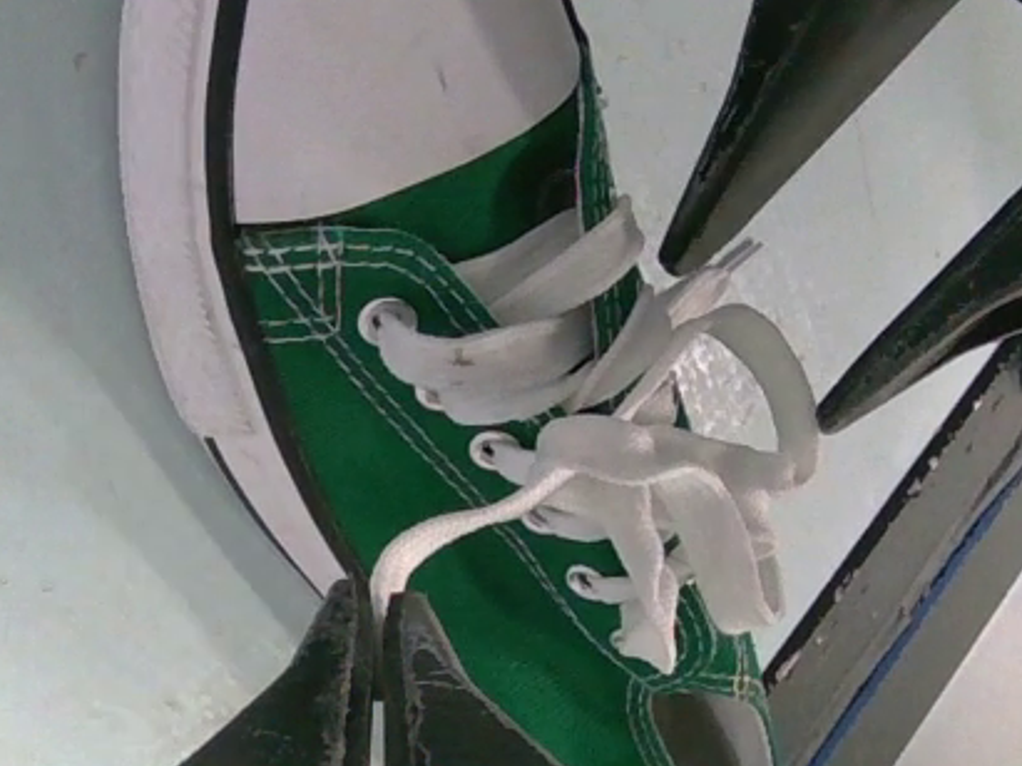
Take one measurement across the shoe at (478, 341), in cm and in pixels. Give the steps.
Physical size ≈ 8.3 cm
Endpoints: (235, 485), (642, 245)
Size in pixels = √((642 - 235)² + (485 - 245)²) = 472 px
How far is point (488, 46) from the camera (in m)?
0.166
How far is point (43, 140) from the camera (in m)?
0.171
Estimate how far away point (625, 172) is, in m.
0.256
